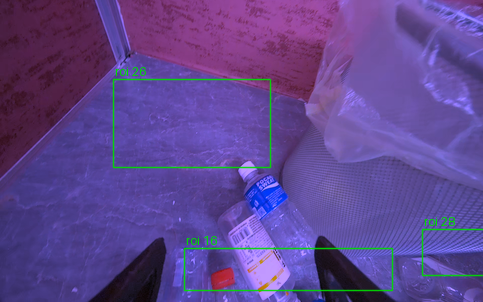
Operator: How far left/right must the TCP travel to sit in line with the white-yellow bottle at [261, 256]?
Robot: 3.0cm to the right.
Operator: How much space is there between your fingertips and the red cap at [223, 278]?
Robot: 15.6cm.
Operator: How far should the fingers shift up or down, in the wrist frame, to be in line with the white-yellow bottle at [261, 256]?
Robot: 12.7cm down.
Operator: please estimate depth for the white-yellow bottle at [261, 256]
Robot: 22.1cm.
